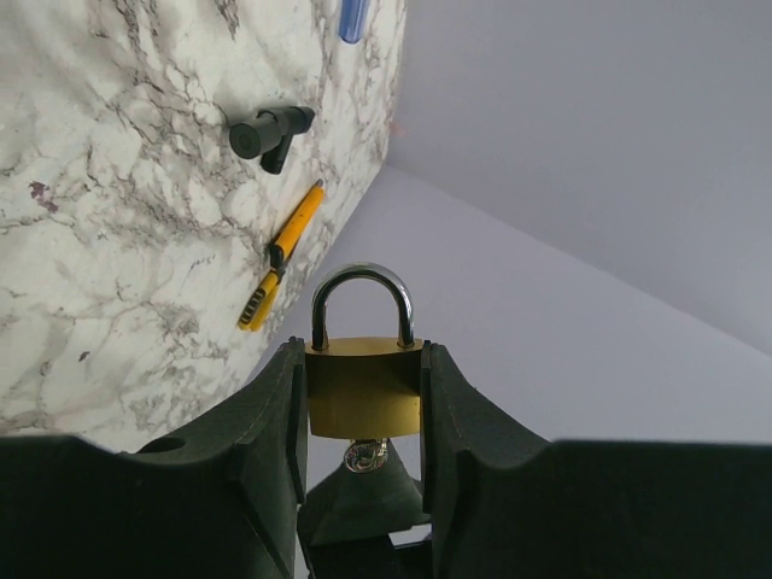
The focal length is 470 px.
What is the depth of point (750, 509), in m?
0.031
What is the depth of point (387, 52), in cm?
64.9
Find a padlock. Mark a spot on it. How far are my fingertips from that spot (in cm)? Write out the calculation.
Where the fingertips would meet: pixel (368, 355), depth ≈ 14.9 cm
Padlock: pixel (363, 380), depth ≈ 13.7 cm
Forward = object depth - fingertip depth = 13.7 - 14.9 = -1.2 cm
Right of the fingertips ≈ -0.1 cm
Down from the fingertips ≈ 0.6 cm
Straight-line distance = sqrt(forward^2 + right^2 + down^2) = sqrt((-1.2)^2 + (-0.1)^2 + 0.6^2) = 1.3 cm
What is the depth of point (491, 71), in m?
0.671
